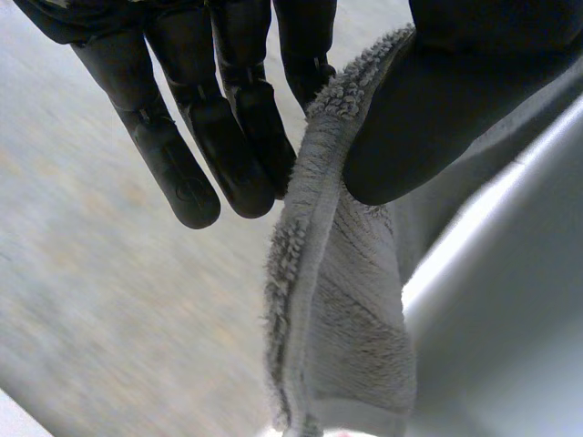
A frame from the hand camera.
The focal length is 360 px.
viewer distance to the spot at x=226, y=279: 57.2 cm.
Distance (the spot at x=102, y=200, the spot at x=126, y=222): 5.0 cm.
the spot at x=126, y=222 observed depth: 55.5 cm.
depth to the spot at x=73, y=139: 55.5 cm.
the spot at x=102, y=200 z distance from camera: 55.2 cm.
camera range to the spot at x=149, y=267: 55.4 cm.
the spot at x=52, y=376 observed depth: 51.5 cm.
